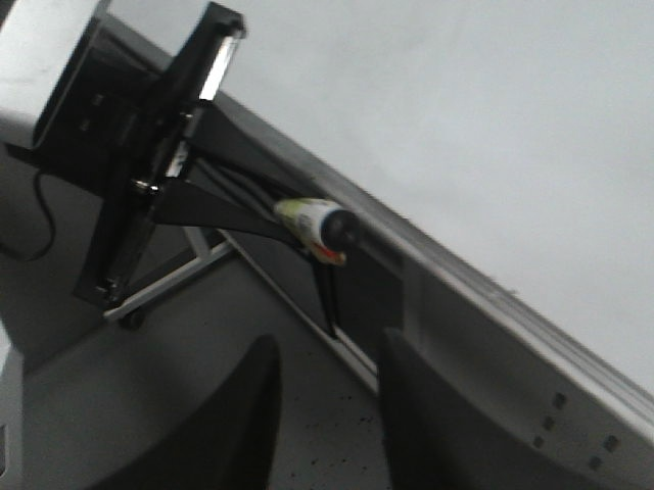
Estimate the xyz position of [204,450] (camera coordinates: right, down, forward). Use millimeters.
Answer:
(-17, 30, 69)

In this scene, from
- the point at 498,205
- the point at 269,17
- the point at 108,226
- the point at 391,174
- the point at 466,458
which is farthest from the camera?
the point at 269,17

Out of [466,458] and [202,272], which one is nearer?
[466,458]

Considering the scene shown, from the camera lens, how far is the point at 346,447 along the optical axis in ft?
3.673

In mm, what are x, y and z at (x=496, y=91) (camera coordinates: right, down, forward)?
(97, -84, 296)

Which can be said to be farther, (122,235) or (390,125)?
(390,125)

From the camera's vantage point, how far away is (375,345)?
0.621m

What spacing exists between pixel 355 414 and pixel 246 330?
1.185 feet

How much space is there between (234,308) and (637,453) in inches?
47.74

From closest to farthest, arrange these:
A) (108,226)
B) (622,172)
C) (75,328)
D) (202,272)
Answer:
1. (108,226)
2. (622,172)
3. (75,328)
4. (202,272)

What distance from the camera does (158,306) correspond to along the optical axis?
1.399 metres

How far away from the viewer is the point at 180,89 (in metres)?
0.234

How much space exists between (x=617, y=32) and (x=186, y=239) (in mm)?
1213

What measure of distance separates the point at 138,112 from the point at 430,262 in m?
0.181

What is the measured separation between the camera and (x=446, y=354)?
439 mm

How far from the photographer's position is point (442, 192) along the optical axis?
309mm

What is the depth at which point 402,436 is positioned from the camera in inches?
3.56

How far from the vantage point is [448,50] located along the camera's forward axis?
319 millimetres

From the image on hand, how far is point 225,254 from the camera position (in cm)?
146.8

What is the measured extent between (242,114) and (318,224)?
0.849 ft

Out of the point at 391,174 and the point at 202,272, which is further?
the point at 202,272

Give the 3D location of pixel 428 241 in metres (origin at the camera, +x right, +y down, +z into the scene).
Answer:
(0.061, 0.004, 0.310)

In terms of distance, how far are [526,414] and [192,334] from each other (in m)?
1.081
